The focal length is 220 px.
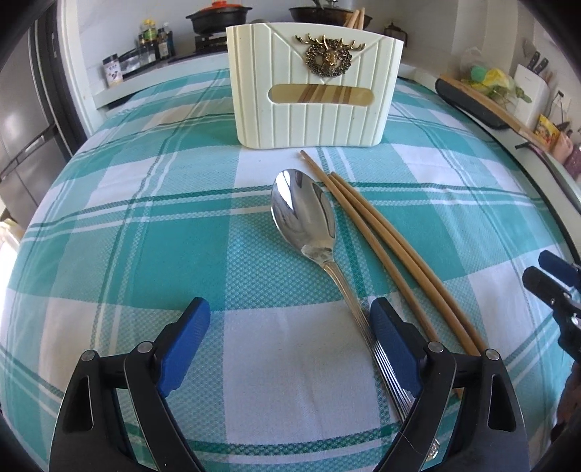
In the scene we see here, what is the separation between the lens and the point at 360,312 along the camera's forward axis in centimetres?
11.5

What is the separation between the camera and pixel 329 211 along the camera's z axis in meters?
0.141

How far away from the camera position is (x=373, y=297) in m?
0.120

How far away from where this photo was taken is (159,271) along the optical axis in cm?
12.9

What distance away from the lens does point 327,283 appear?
12.6 cm

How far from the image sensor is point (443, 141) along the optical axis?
252 mm

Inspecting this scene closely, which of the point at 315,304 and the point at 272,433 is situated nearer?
the point at 272,433

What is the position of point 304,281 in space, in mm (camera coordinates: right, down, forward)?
(9, 24, 127)

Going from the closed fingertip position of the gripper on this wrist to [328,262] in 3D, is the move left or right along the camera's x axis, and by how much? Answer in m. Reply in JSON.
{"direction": "right", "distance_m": 0.024}

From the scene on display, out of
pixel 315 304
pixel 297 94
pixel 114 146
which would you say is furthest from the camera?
pixel 114 146

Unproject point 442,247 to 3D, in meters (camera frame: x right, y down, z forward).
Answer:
(0.117, 0.006, 0.142)

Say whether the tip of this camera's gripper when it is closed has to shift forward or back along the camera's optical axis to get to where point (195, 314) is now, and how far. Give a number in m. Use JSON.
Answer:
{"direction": "back", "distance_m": 0.035}

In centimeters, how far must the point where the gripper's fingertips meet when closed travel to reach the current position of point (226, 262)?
4.4

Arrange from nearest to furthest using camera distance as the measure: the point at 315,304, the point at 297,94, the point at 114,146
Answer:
1. the point at 315,304
2. the point at 297,94
3. the point at 114,146

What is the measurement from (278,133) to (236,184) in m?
0.066

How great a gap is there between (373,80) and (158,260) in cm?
22.7

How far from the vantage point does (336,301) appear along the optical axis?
0.120 metres

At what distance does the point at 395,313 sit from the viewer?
9.1 cm

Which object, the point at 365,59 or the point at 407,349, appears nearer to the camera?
the point at 407,349

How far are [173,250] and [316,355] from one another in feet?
0.366

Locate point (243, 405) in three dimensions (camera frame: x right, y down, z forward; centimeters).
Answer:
(-2.2, 8.0, 8.6)

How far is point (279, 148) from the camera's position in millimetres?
209

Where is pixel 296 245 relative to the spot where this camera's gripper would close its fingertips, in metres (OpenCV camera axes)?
(0.005, -0.032, 0.002)

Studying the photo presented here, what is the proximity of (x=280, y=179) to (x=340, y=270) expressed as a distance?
0.069 m

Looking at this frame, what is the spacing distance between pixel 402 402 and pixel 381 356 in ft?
0.101

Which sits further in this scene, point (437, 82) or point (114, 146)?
point (437, 82)

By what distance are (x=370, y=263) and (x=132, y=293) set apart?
0.156 metres
